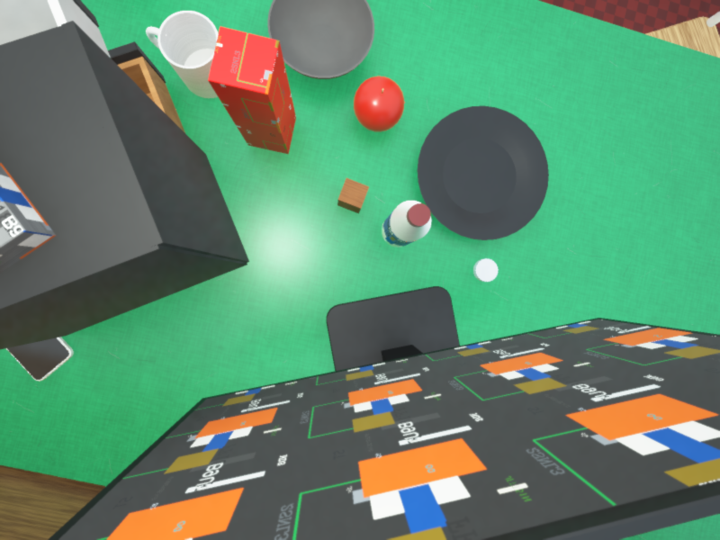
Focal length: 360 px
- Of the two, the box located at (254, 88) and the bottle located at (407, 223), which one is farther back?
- The bottle
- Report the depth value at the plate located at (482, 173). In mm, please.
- 643 mm
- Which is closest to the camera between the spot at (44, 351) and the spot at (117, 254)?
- The spot at (117, 254)
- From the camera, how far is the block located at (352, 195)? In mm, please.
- 580 mm
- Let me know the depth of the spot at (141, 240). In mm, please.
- 297 mm
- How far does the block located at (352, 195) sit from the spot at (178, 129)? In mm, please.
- 262 mm
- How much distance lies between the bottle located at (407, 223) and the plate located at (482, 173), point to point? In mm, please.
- 239 mm
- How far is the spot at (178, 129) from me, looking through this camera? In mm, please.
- 496 mm
